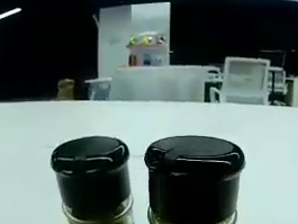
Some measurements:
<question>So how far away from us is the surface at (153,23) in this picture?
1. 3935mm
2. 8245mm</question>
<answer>1</answer>
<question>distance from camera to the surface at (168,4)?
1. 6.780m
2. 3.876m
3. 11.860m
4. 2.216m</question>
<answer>2</answer>
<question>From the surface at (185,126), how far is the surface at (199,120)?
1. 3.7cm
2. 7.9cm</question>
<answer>2</answer>
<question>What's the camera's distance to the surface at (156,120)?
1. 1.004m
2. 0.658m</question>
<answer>2</answer>
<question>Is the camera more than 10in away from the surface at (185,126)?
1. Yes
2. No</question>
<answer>1</answer>
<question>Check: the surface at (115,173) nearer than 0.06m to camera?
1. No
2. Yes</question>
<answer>1</answer>
